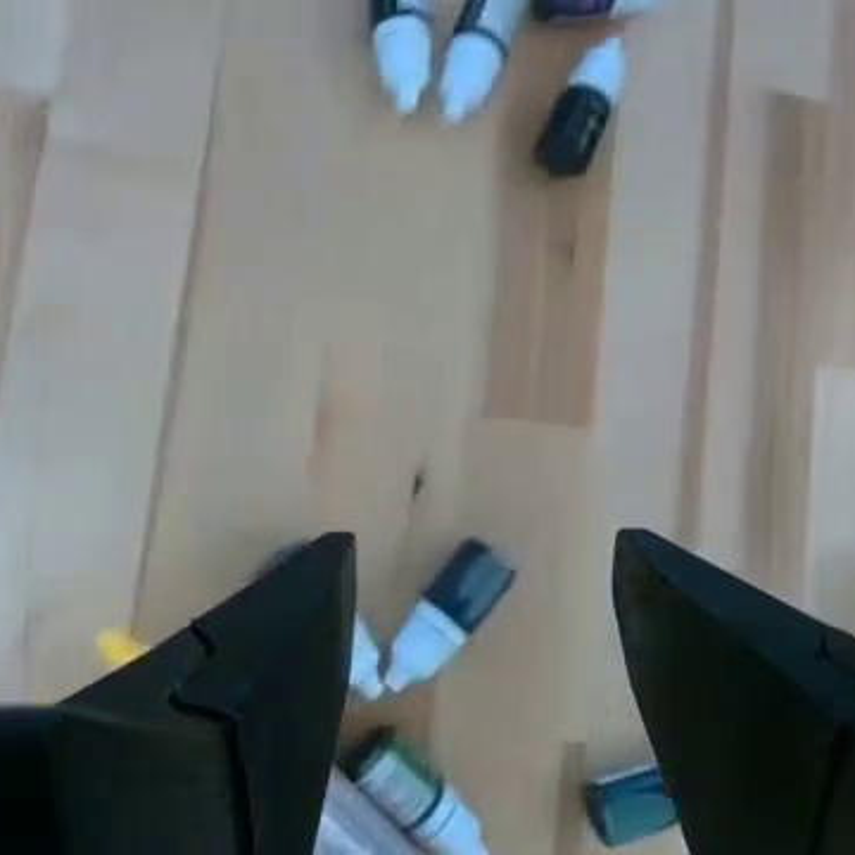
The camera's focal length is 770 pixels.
Query: What move in the plane at right angles to the fingers makes the tool tip face the small dark bottle at (452, 594) head-on? (Unit: cm)
Result: left: 0.1; down: 6.3
